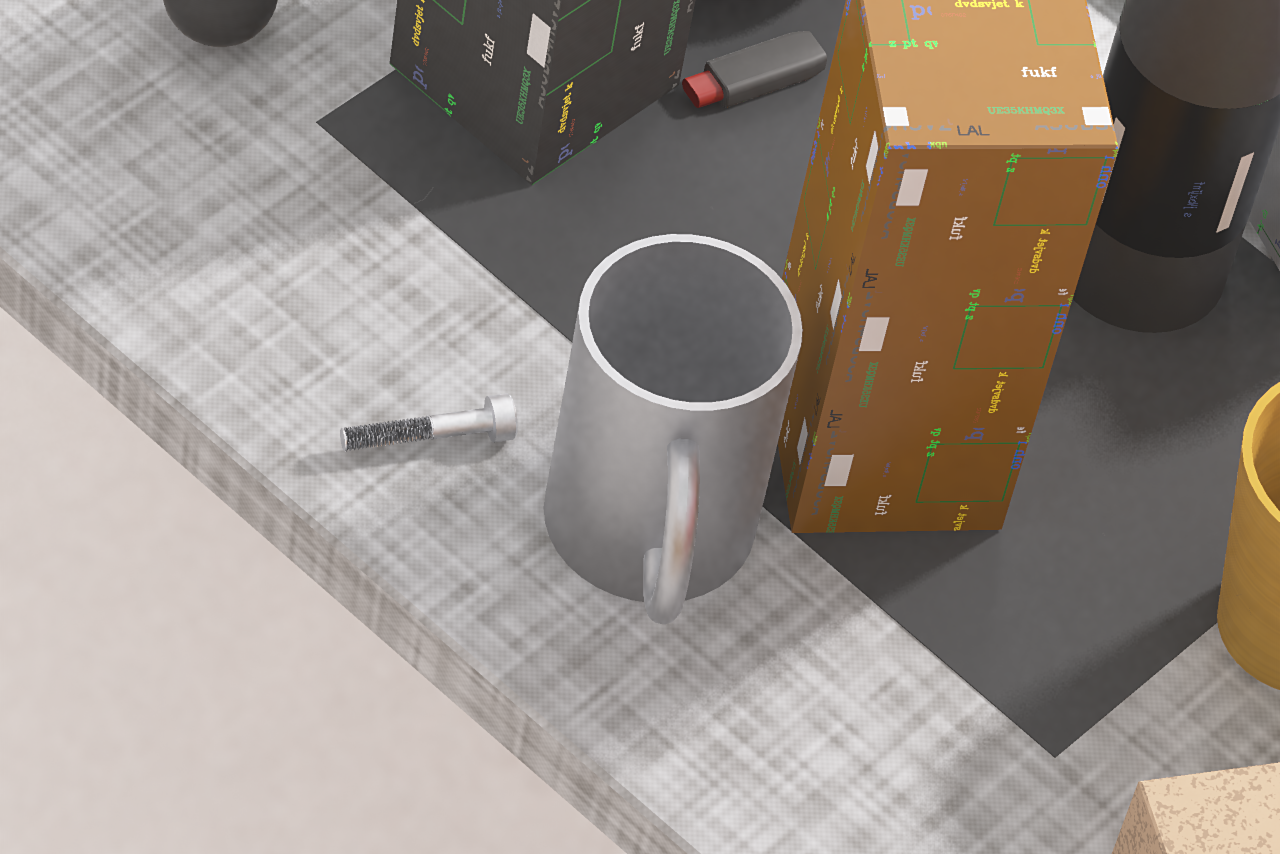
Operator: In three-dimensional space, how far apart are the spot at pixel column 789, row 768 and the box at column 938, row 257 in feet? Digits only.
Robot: 0.6
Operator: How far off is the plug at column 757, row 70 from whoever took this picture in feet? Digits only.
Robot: 5.5
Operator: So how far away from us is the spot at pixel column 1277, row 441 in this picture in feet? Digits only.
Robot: 5.0
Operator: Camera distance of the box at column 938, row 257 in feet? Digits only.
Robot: 4.8
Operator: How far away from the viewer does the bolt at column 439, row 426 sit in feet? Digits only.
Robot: 5.1
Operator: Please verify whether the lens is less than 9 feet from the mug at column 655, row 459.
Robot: yes
